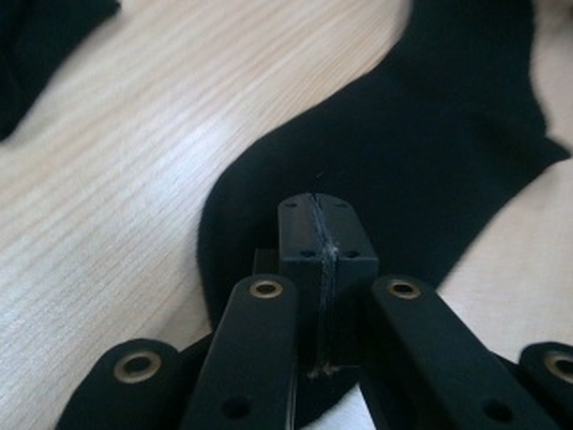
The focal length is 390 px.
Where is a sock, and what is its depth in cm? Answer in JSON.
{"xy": [421, 146], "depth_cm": 15.5}
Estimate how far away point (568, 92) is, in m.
0.209
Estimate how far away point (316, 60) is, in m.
0.176
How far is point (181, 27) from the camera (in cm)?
16.7
